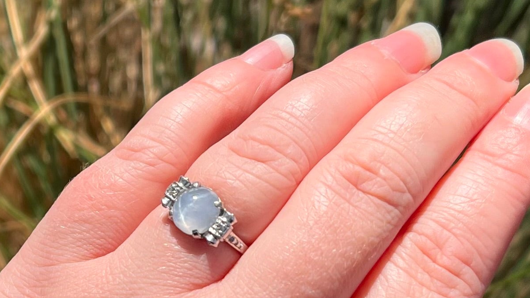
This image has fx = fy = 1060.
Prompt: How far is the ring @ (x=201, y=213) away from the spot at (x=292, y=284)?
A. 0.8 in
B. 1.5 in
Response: A

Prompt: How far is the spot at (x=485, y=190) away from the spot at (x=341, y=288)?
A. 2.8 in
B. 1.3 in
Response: B

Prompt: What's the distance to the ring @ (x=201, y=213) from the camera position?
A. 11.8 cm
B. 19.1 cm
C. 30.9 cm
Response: B

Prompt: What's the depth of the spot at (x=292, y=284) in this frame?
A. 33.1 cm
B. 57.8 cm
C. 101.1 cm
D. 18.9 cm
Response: D

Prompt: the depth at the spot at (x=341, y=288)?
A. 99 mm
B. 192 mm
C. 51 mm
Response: B

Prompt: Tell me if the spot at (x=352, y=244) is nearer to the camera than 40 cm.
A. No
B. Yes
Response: B

